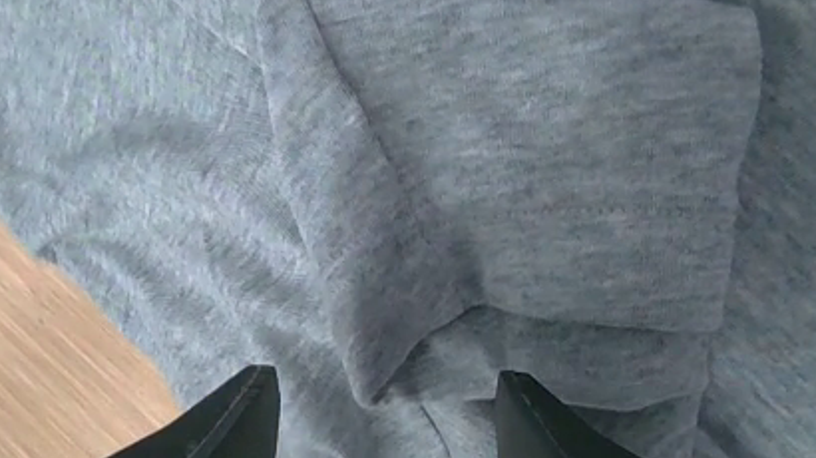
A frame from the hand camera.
if the hand moves 0.065 m straight ahead, does it still fall short of the long heather-grey cotton tee No
Looking at the gripper, is the long heather-grey cotton tee off to its left or its right? right
